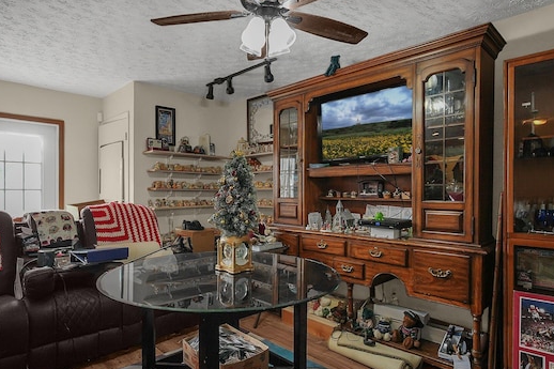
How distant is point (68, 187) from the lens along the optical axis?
436 centimetres

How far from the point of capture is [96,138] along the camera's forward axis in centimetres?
460

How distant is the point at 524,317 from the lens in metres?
2.05

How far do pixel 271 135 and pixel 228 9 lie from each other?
1953mm

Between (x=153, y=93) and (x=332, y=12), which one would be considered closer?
(x=332, y=12)

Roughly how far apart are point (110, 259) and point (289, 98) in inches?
83.5

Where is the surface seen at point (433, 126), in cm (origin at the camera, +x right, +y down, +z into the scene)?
(107, -39, 249)

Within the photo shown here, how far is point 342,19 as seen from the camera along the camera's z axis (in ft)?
8.39

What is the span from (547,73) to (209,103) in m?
3.59

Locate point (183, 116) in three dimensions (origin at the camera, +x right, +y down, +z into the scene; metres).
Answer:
(-1.19, -0.86, 4.44)

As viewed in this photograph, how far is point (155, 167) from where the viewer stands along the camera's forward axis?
4.09 metres

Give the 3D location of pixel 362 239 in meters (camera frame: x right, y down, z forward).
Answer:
(0.65, 0.42, 2.73)

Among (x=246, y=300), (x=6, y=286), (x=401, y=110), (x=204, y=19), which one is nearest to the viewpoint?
(x=246, y=300)

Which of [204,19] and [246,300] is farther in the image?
[204,19]

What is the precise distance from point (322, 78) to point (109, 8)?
1.70 metres

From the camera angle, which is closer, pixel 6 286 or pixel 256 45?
pixel 256 45

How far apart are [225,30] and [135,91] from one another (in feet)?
5.73

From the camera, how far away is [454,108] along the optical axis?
241 centimetres

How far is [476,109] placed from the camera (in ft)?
7.47

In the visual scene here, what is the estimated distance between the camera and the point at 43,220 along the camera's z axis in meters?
2.68

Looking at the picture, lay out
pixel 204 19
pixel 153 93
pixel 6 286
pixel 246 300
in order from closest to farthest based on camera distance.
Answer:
1. pixel 246 300
2. pixel 204 19
3. pixel 6 286
4. pixel 153 93

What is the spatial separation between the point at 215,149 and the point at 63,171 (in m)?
1.92

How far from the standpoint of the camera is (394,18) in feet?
8.33
